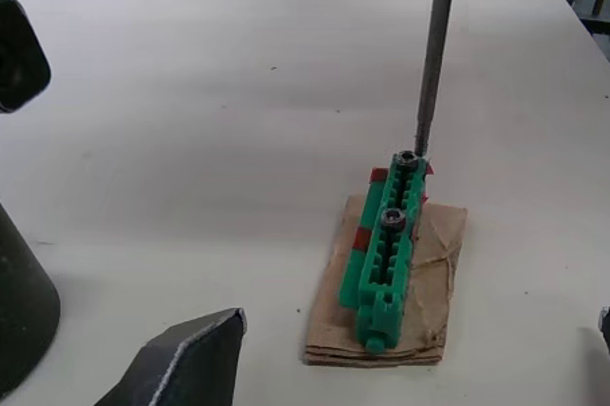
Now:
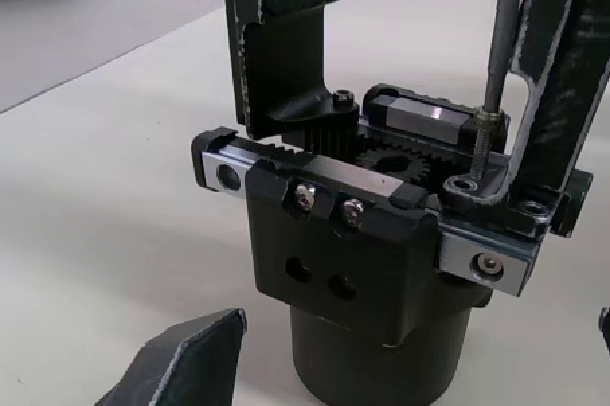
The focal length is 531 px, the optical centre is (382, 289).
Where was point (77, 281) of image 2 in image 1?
out of view
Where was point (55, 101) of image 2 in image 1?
out of view
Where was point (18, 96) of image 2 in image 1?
out of view
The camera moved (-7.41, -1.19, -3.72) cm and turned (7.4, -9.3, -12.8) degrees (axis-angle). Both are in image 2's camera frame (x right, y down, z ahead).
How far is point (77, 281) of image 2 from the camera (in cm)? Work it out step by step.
Same point in image 1: out of view, so can't triangulate
Depth ~ 17.1 cm
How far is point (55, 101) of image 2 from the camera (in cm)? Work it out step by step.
Same point in image 1: out of view, so can't triangulate
Depth ~ 27.7 cm
